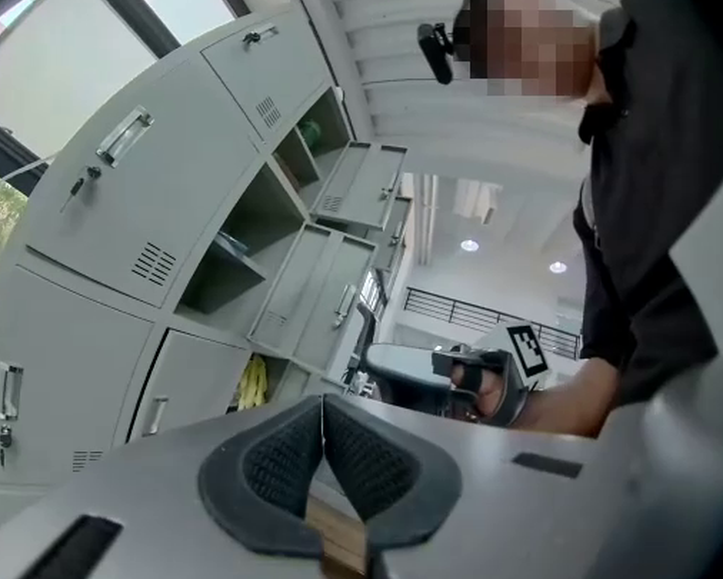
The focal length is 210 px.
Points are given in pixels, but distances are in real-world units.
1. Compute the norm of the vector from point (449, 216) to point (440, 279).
Approximately 2.14 metres.
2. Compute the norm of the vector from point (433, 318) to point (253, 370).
Approximately 6.56 metres.
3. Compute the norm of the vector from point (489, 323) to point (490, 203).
Approximately 3.52 metres.
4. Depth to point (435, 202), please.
5.18 metres.
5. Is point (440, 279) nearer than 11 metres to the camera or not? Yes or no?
yes
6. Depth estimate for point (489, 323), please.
6.27 metres or so.
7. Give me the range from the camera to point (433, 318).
Approximately 6.71 metres.
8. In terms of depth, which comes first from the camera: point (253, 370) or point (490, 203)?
Point (253, 370), I think.
